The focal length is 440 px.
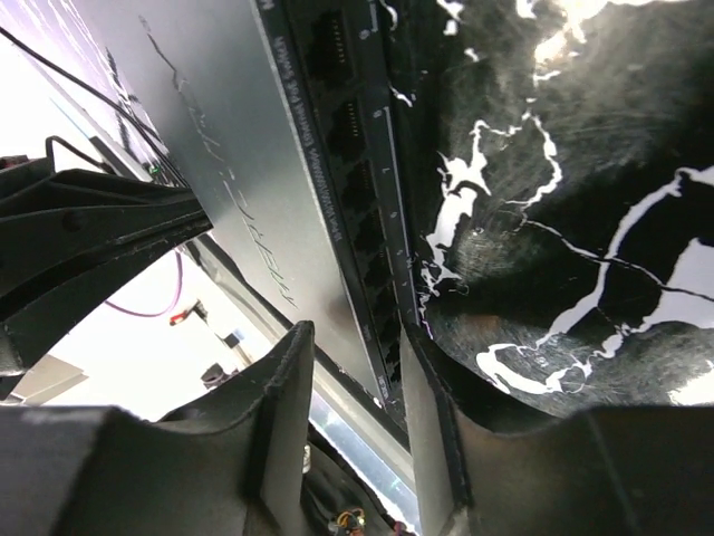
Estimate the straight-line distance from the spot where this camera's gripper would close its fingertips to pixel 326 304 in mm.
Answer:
15

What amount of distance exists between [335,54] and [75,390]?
1188 millimetres

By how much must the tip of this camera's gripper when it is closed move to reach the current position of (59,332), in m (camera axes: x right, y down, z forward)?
(-0.113, 0.003, 0.015)

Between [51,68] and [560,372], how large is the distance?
51.7cm

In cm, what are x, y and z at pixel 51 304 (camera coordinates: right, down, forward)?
(-11.4, 1.2, 15.9)

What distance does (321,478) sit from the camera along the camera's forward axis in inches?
42.80

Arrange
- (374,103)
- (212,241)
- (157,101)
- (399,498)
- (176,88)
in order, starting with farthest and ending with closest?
(399,498)
(212,241)
(157,101)
(176,88)
(374,103)

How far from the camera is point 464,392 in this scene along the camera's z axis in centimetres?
8.6

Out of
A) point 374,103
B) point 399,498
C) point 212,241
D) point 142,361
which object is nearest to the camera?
point 374,103

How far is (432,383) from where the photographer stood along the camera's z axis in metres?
0.091

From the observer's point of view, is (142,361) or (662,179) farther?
(142,361)

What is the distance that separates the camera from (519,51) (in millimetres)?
66

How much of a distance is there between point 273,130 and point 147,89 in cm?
7.2

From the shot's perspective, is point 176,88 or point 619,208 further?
point 176,88

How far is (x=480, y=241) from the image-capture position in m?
0.103

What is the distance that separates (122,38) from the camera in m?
0.119

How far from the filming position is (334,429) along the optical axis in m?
0.619

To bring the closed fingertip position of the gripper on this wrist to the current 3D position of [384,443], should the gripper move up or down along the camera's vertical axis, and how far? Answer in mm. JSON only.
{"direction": "down", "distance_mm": 129}

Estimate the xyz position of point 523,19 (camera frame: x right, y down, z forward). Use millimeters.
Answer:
(23, -36, 62)

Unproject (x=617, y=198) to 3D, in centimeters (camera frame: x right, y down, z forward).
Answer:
(4.1, -1.2, 6.9)

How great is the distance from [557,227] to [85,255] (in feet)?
0.568

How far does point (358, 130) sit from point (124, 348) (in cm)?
270.7

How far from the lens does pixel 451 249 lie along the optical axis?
0.114 m

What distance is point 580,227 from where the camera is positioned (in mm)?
78

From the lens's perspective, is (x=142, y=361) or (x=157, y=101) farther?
(x=142, y=361)

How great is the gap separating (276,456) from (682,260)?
0.258ft

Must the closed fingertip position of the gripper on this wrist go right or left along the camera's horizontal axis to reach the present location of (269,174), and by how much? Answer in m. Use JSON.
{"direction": "left", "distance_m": 0.020}
